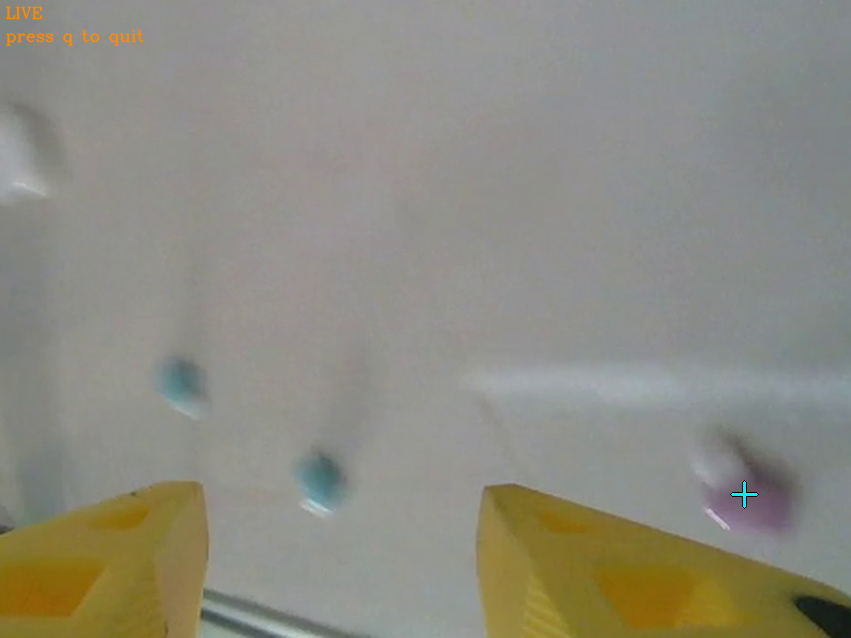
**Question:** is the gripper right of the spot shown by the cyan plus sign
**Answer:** No.

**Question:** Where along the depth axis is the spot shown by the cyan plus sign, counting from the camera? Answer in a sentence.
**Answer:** The camera is 204 millimetres from the spot shown by the cyan plus sign.

